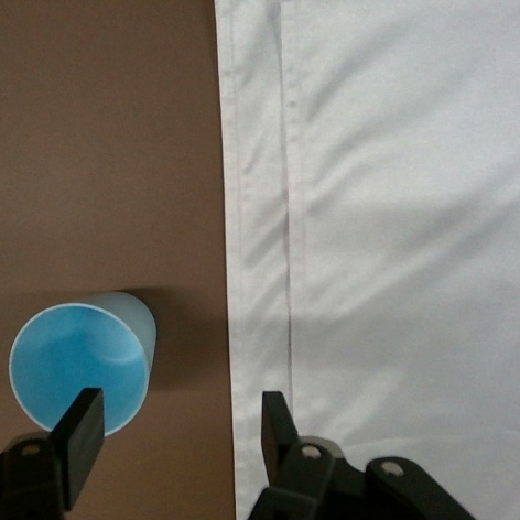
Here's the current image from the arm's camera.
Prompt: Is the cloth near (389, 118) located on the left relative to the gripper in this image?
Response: no

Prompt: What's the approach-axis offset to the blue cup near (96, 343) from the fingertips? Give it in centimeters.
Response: 14.3 centimeters

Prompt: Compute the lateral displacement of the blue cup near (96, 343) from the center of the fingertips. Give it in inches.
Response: left 2.8 inches

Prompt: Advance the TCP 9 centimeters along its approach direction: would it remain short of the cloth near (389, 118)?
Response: yes

